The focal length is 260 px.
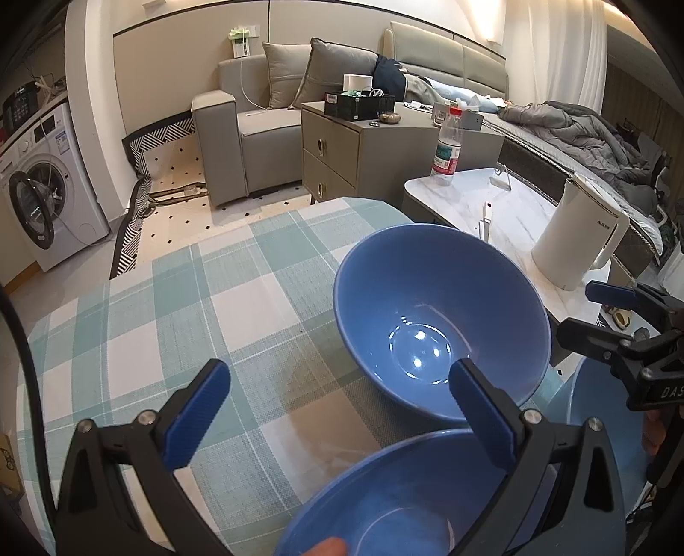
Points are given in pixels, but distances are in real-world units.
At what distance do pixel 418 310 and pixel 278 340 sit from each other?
0.135m

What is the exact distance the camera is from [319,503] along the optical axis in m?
0.087

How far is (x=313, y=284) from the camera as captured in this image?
286 mm

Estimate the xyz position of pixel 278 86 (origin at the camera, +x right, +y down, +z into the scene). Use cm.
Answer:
(-36.3, -117.1, 120.1)

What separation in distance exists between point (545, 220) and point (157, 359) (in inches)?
37.93

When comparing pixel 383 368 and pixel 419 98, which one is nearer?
pixel 383 368

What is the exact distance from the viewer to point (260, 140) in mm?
1006

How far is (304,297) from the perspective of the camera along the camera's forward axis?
0.274 metres

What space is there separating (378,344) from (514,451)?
15.6cm

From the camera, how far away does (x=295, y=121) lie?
1078mm

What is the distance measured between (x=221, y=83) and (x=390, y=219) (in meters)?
1.597

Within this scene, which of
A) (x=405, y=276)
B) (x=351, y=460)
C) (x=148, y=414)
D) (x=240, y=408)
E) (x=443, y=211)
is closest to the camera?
(x=148, y=414)

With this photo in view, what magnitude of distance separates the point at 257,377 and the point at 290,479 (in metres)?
0.093

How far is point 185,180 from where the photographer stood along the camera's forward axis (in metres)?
1.405

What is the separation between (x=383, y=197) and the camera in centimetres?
75.8

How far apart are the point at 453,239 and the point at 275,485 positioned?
25.8 cm

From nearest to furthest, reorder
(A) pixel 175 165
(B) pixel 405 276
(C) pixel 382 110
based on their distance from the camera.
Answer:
(B) pixel 405 276 < (C) pixel 382 110 < (A) pixel 175 165

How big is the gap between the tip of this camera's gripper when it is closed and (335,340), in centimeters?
11.3

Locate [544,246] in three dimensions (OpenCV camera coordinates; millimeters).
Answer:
(446, -82, 438)

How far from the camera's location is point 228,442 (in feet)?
0.562

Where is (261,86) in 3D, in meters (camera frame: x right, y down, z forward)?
(-0.494, -1.243, 1.247)

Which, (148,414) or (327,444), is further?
(327,444)

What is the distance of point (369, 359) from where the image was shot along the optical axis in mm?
183

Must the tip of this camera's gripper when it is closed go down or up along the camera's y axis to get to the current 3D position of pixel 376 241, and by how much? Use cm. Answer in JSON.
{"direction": "up", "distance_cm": 6.9}

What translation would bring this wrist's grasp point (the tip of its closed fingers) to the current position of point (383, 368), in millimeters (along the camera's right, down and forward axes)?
(35, 32, 68)

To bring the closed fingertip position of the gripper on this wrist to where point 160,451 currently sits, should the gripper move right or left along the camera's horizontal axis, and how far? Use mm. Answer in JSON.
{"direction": "left", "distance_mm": 53}

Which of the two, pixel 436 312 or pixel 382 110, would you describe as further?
pixel 382 110
